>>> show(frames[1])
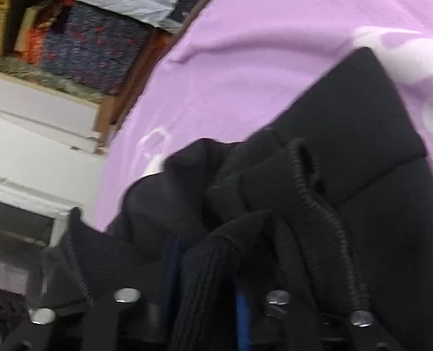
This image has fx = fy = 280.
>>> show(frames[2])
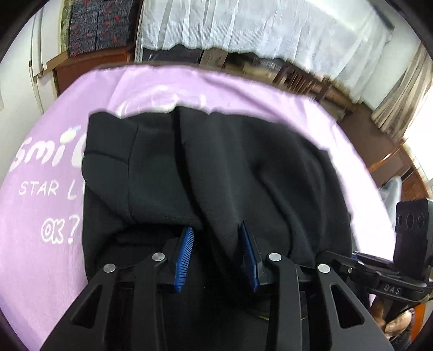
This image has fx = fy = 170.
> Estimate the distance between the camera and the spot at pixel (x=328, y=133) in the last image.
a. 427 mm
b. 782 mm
a
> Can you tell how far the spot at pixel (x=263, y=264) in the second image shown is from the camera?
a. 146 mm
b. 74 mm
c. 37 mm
b
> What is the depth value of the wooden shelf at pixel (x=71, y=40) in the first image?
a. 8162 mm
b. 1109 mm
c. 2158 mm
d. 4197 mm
b
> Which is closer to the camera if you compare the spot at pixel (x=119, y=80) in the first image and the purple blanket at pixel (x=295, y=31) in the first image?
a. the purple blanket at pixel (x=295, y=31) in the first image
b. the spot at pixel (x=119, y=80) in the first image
a
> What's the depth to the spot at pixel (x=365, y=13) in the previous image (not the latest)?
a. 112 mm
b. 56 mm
a
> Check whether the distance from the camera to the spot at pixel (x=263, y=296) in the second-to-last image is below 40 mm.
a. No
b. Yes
a
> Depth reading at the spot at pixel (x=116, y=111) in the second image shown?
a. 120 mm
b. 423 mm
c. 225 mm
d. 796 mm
c
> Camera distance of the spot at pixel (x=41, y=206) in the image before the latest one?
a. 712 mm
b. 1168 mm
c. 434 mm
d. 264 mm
b
